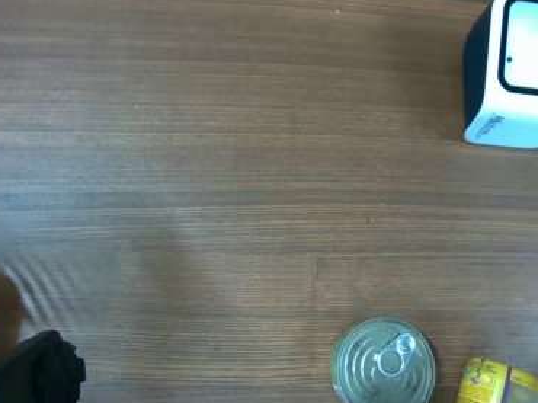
Say whether the can at (383, 362) is less than 150 millimeters from the pincer tips. Format: JSON
=> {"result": false}
